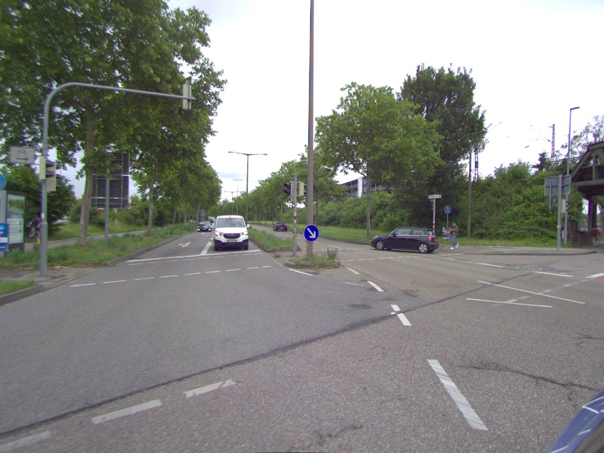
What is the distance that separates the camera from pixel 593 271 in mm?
13210

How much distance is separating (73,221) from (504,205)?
139 ft

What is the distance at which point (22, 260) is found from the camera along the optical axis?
1153 cm

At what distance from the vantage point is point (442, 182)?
135ft

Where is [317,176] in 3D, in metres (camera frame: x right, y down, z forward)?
(1.96, -6.09, 47.58)

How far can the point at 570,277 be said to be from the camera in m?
11.5

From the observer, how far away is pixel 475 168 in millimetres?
38286

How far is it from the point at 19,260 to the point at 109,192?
894 centimetres

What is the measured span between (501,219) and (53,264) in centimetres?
3274

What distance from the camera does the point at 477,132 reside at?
35.7m

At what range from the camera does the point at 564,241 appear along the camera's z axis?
29003 millimetres

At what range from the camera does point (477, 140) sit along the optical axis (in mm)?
35753

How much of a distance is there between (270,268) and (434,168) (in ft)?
74.5

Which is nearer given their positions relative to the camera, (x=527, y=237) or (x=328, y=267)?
(x=328, y=267)

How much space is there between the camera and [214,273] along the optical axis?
10826 mm

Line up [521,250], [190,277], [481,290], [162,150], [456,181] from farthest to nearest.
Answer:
[456,181] > [162,150] > [521,250] > [190,277] > [481,290]

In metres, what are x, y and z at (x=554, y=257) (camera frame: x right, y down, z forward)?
(12.73, 1.51, 19.22)

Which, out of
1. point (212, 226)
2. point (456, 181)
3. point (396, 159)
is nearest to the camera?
point (212, 226)

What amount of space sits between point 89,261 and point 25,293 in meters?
5.31

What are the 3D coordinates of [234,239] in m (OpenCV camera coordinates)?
(-3.40, 0.62, 18.88)

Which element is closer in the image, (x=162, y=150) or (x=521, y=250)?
(x=521, y=250)

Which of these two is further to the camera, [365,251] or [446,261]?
[365,251]

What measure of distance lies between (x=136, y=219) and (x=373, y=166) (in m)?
40.1
